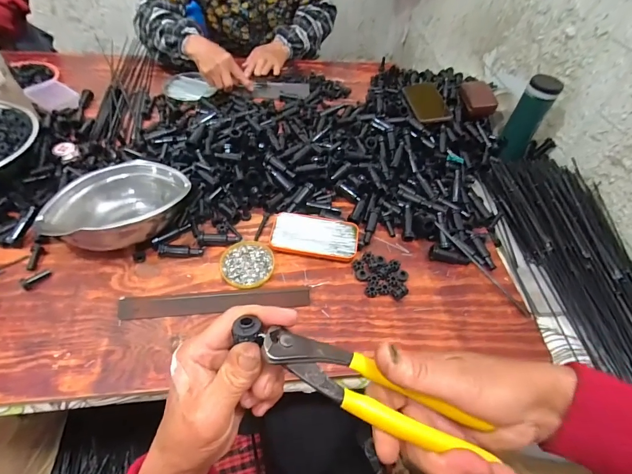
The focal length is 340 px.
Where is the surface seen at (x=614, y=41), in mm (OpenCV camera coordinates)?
(538, -353, 615)

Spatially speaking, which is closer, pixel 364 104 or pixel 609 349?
pixel 609 349

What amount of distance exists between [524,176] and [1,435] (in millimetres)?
1270

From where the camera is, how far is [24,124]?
627 mm

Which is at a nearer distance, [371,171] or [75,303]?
[75,303]

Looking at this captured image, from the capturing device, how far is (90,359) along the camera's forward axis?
445 millimetres

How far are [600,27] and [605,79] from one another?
0.339 feet

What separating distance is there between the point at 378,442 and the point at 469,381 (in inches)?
2.75

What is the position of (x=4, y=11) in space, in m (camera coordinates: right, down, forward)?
(-0.875, -0.634, 0.959)

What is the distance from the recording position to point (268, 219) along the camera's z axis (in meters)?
0.609

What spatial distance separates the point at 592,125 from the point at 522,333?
456 millimetres

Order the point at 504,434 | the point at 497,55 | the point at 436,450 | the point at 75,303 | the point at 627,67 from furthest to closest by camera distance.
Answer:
the point at 497,55
the point at 627,67
the point at 75,303
the point at 504,434
the point at 436,450

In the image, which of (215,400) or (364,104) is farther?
(364,104)

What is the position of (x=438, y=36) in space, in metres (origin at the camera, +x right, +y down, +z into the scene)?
(0.448, -0.732, 1.247)

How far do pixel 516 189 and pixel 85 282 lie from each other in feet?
2.604

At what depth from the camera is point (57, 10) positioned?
158.8 centimetres

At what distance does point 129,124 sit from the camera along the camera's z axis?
2.486 feet

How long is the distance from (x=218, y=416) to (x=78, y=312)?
38.6 cm

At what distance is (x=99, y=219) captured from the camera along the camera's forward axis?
584mm

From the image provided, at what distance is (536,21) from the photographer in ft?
2.620

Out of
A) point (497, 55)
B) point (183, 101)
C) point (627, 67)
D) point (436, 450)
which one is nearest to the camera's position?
point (436, 450)

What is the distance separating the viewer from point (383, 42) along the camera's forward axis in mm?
1929

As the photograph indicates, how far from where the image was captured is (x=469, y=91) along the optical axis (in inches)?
32.36
